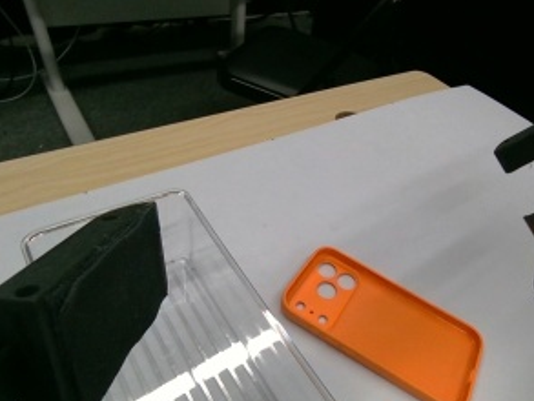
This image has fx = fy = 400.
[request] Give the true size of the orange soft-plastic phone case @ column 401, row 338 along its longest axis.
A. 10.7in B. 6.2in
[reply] B. 6.2in
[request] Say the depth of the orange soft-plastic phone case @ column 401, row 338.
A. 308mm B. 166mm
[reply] A. 308mm
